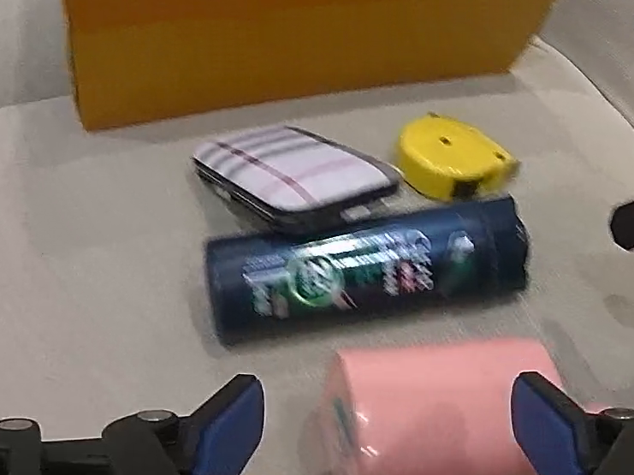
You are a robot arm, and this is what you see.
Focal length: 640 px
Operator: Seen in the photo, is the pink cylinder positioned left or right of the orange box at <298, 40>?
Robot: right
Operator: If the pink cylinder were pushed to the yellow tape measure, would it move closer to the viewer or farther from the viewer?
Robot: farther
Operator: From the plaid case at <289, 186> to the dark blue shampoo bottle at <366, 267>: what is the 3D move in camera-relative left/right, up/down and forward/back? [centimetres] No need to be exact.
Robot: right 3, down 3, back 0
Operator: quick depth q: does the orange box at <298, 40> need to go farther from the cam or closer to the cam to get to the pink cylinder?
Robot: closer
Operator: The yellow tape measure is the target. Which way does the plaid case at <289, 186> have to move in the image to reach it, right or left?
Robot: right
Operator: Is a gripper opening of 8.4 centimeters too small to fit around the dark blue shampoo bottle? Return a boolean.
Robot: false
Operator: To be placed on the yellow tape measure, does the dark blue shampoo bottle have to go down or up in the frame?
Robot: up
